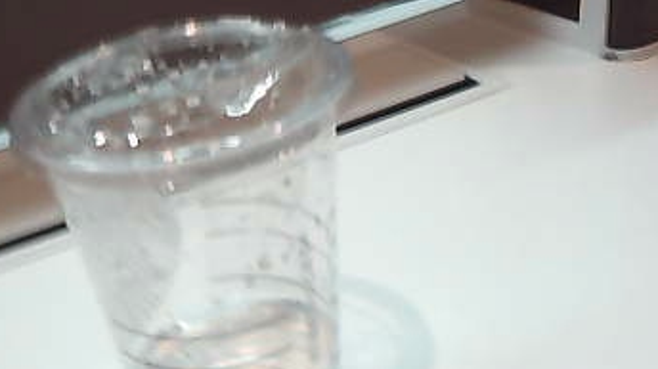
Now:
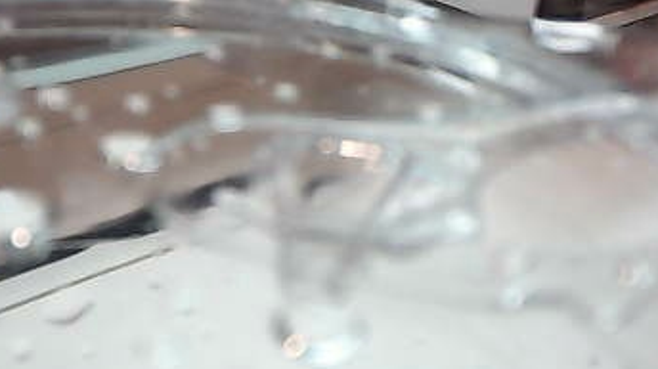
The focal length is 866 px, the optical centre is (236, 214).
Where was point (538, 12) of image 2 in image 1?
out of view
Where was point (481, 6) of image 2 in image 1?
out of view
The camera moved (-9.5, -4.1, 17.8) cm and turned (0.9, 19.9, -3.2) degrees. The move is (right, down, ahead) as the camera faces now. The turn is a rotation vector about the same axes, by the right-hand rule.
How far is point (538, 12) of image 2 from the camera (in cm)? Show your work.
Same point in image 1: out of view, so can't triangulate
Depth: about 39.2 cm
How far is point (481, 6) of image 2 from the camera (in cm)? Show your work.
Same point in image 1: out of view, so can't triangulate
Depth: about 41.4 cm
